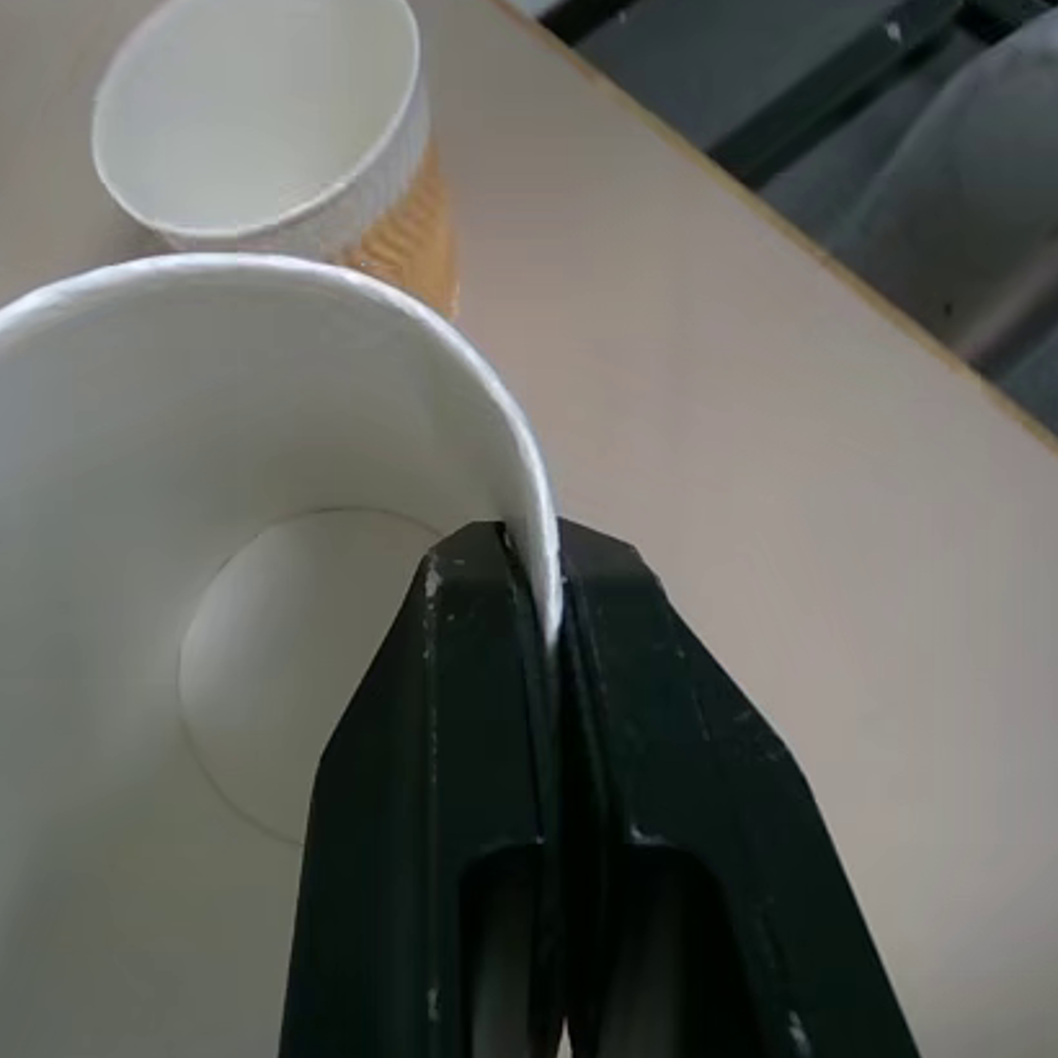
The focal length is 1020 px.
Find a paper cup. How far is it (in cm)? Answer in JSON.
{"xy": [261, 122], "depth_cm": 22.5}
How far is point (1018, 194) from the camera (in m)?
0.415
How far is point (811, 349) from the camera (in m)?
0.249
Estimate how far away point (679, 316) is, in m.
0.260
